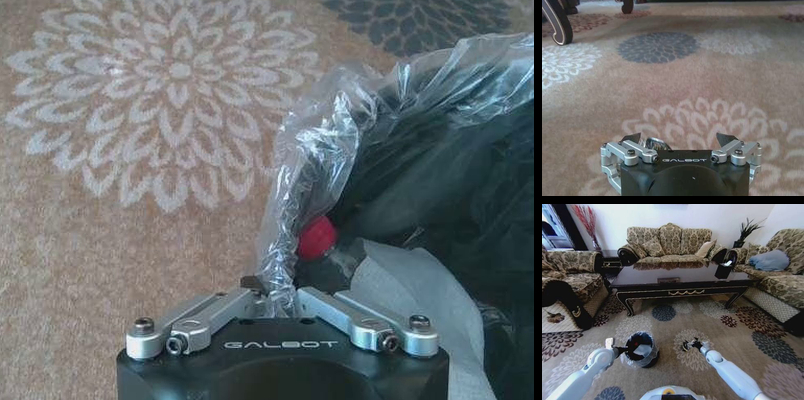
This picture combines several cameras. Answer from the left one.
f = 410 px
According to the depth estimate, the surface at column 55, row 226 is 44.9cm from the camera.
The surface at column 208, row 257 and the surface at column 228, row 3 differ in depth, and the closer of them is the surface at column 208, row 257.
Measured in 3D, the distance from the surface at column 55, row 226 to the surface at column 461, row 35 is 73.0cm.
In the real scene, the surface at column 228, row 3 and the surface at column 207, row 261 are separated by 44.7cm, point to point.
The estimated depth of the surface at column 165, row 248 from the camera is 46.1cm.
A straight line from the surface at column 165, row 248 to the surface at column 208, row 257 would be 4.9cm long.
